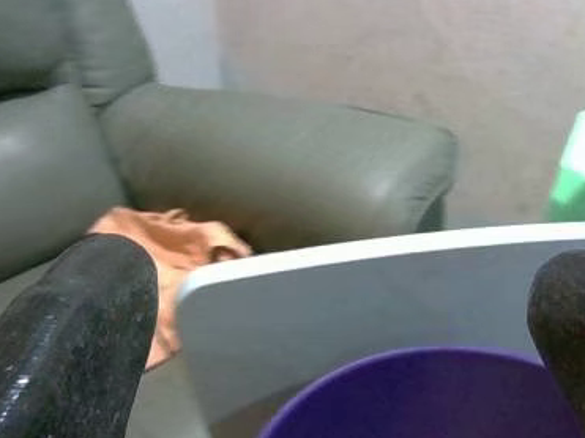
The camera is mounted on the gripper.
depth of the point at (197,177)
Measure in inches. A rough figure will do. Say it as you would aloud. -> thirty-six inches
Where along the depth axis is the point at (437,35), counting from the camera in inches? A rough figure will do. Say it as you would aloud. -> forty-four inches
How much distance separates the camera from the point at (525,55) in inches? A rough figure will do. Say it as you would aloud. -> forty inches
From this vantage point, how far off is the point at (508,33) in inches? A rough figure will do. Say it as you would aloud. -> forty-one inches
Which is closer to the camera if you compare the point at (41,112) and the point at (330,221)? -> the point at (330,221)
